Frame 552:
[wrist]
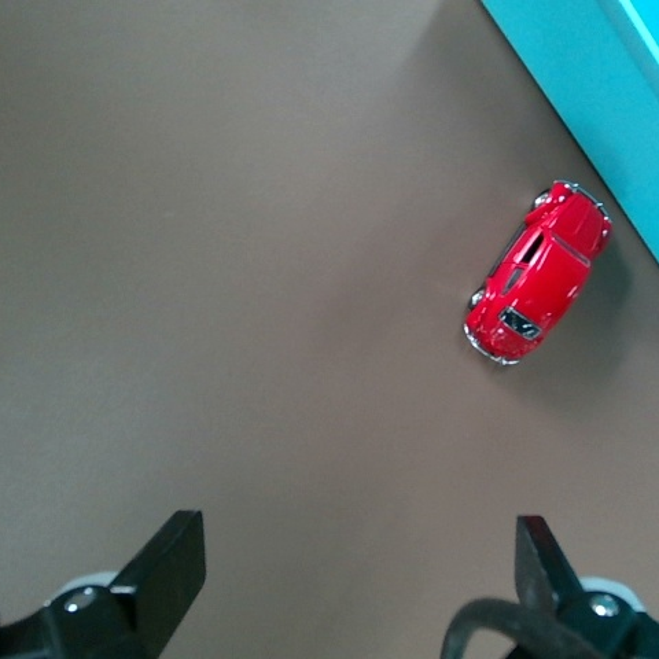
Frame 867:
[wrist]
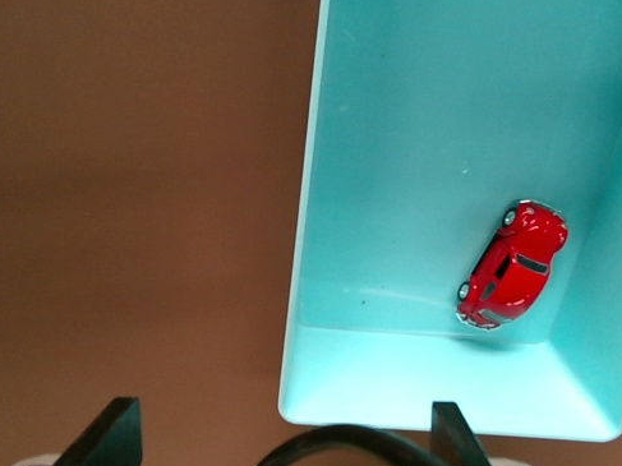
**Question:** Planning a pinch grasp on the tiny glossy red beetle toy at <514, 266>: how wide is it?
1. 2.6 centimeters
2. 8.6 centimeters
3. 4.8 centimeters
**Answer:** 3. 4.8 centimeters

